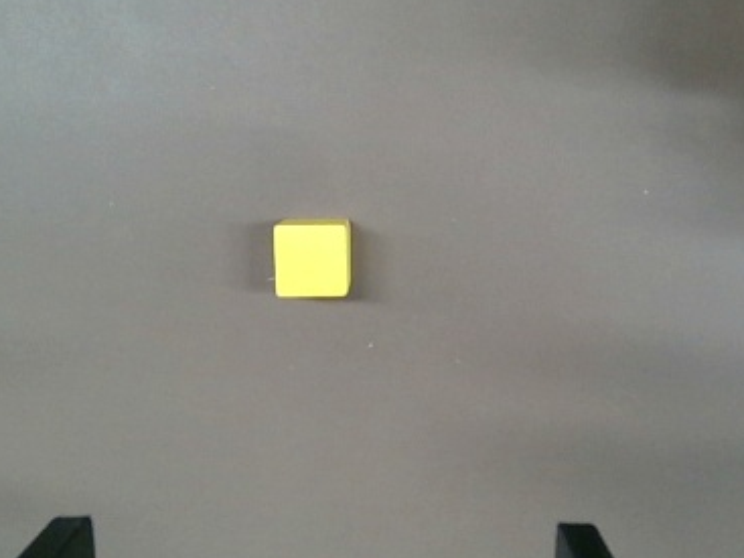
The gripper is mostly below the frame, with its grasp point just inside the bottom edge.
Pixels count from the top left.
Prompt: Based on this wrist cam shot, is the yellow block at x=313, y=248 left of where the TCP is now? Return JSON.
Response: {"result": true}

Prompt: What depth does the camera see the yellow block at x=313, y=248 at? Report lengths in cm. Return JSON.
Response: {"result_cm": 53.3}

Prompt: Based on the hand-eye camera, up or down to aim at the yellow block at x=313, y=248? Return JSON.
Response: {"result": "up"}

